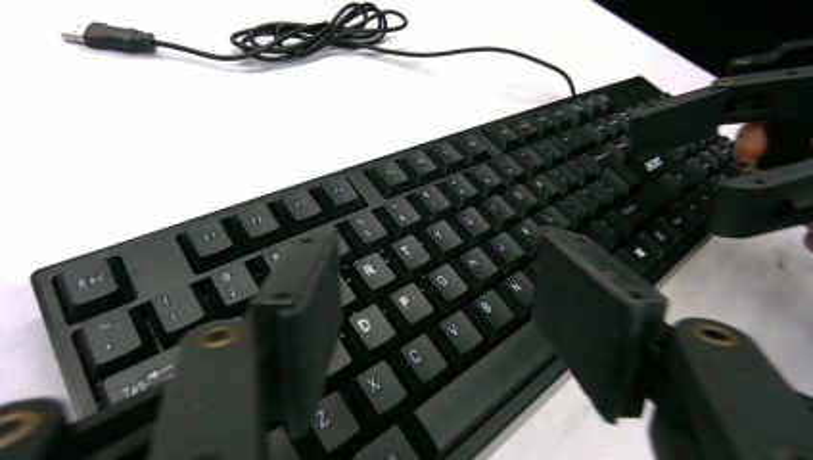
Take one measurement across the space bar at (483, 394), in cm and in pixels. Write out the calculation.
Real size ≈ 1.6 cm
Edges: (464, 372), (497, 410)
Size in the image = √((497 - 464)² + (410 - 372)²) = 50 px
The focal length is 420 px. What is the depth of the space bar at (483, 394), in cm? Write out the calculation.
Distance = focal length × real size / size in the image = 420 × 1.6 / 50 = 13.4 cm
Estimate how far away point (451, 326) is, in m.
0.154
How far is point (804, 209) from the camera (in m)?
0.135
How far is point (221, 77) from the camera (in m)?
0.245
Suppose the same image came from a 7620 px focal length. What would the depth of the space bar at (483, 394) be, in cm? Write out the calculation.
Distance = focal length × real size / size in the image = 7620 × 1.6 / 50 = 243.8 cm
